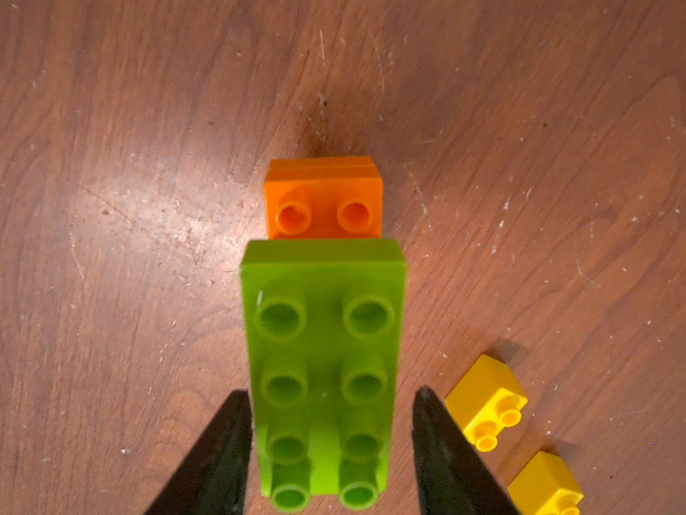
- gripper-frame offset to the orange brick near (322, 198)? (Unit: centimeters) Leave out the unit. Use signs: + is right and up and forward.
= [-0.4, 4.4, 2.9]
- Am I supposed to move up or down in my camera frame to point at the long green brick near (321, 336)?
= up
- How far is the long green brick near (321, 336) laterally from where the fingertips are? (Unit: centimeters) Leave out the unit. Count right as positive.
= -0.3
